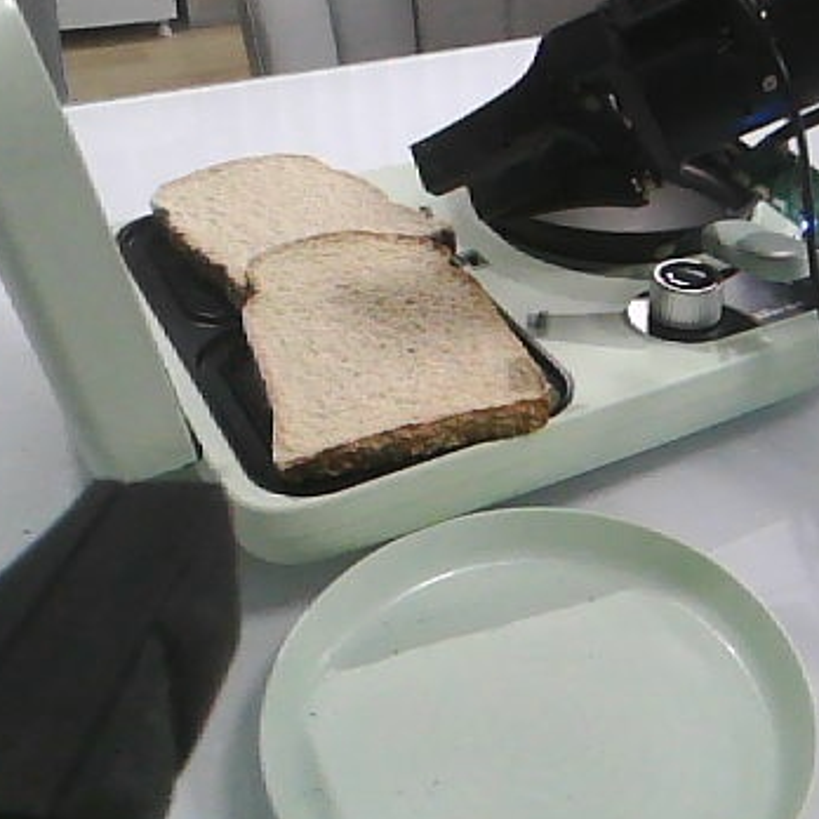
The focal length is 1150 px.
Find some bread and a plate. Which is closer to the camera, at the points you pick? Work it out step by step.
Bread: at (391, 363), depth ≈ 45.6 cm
Plate: at (537, 716), depth ≈ 39.8 cm
Compare the depths: 39.8 < 45.6
Answer: plate
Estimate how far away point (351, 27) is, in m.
1.41
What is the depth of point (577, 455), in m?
0.47
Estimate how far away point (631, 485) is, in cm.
51.1
